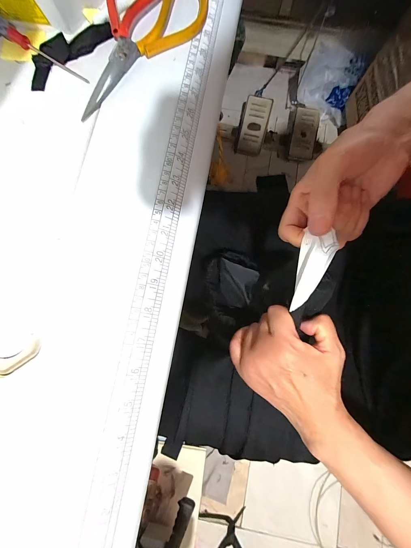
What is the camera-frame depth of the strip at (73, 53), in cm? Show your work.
Edges: (31, 85), (109, 24)
Physical size across the view ≈ 10.2 cm
Apparent size = √((109 − 31)² + (85 − 24)²) = 99 px
Focal length ≈ 240 px
Depth = focal length × physical size / apparent size = 240 × 10.2 / 99 = 24.7 cm
